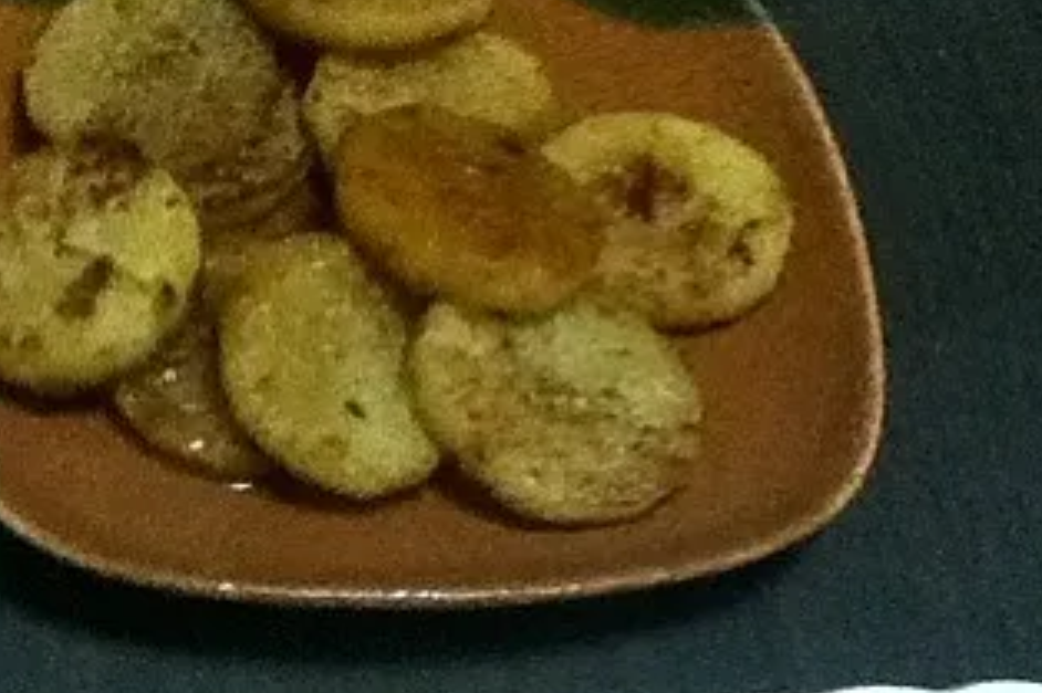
<question>Is the fried yam slice seen at (559, 409) less than 36 cm out from the lens? (Y/N)</question>
<answer>N.</answer>
<question>Which is the closer of the two, the surface at (436, 588) or the surface at (1013, 217)?</question>
<answer>The surface at (436, 588).</answer>
<question>What's the depth to the surface at (101, 130) (cm)?</question>
<answer>53.9 cm.</answer>
<question>Is the surface at (675, 296) less than 23 cm away from where the picture was taken? (Y/N)</question>
<answer>N.</answer>
